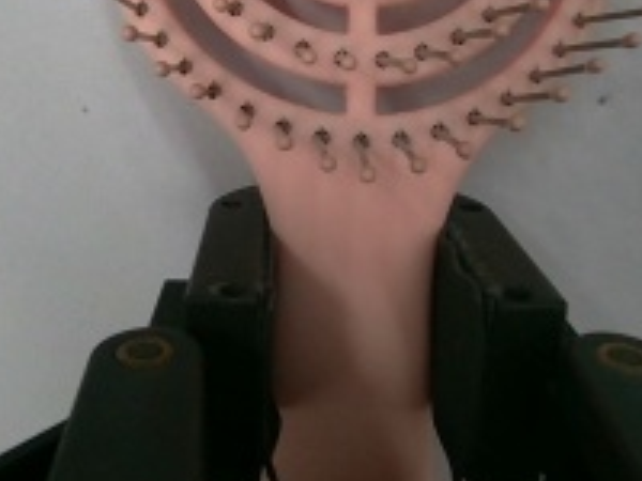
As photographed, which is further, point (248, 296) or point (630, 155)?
point (630, 155)

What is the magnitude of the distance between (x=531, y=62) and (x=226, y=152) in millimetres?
47

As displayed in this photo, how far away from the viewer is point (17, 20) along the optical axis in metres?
0.098

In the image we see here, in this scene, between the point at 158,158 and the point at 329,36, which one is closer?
the point at 329,36

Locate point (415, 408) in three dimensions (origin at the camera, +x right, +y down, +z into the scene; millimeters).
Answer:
(11, 19, 82)

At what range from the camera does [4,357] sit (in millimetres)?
111

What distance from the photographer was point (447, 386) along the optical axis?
7.7 cm

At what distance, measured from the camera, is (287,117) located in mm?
74

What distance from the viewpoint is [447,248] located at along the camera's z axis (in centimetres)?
7.8

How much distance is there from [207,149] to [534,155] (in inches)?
1.94

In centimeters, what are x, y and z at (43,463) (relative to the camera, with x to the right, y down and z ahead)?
(-2.5, 2.0, 6.2)

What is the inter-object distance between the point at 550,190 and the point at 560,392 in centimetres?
4.7

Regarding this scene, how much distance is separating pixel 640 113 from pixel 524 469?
0.060 m

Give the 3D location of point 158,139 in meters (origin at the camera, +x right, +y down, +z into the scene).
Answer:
(-0.025, -0.015, 0.104)

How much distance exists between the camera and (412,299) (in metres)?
0.079

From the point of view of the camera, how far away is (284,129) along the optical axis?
0.246 feet

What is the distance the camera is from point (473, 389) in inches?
2.79

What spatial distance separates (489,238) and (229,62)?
0.113ft

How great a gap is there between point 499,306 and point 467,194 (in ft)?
0.139

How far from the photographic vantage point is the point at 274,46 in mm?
72

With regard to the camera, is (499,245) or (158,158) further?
(158,158)
